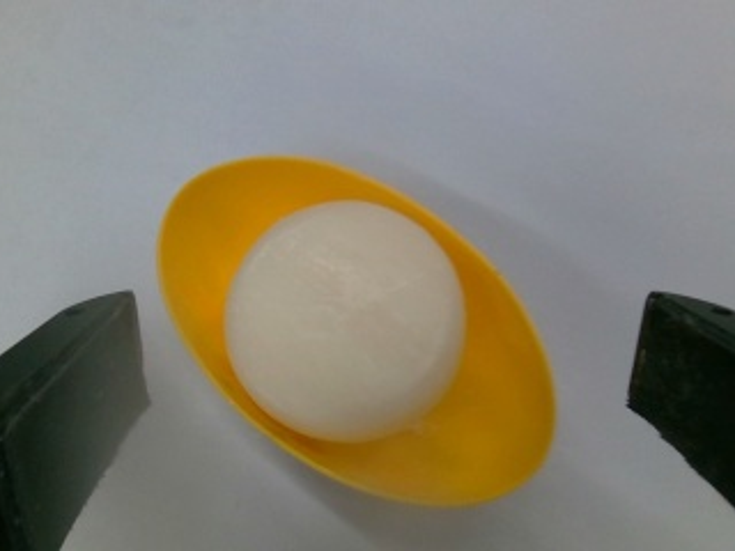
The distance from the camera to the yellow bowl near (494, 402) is 14 centimetres.
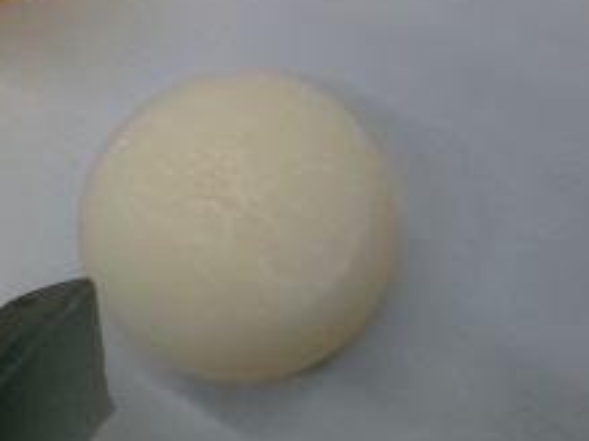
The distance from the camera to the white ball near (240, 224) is 11 centimetres.
